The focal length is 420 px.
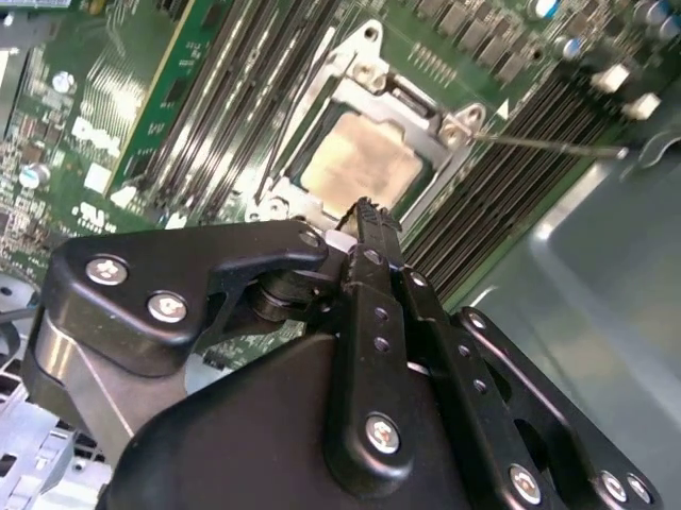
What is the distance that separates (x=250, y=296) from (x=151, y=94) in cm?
8.3

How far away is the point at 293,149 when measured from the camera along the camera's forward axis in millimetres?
183

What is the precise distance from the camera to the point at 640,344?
14.3 cm

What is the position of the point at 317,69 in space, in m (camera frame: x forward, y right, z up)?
(0.169, -0.008, 0.074)

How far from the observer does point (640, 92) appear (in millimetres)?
166

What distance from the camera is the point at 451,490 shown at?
0.217ft

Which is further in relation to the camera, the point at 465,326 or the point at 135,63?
the point at 135,63

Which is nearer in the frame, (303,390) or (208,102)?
(303,390)

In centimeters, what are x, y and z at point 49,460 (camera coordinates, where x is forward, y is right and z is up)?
(21.6, -15.0, -10.8)

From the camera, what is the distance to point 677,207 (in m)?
0.157

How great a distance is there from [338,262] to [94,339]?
0.070m

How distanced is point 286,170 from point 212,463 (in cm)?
14.8

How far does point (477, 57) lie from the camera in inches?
6.68

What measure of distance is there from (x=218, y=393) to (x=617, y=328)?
0.149 m

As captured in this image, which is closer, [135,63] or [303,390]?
[303,390]

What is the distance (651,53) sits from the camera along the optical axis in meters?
0.173

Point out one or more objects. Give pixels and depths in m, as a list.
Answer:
- thin metal lever (542, 142): 0.188 m
- silvery cpu cover (417, 109): 0.176 m

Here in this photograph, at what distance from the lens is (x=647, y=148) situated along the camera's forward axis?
0.175 meters
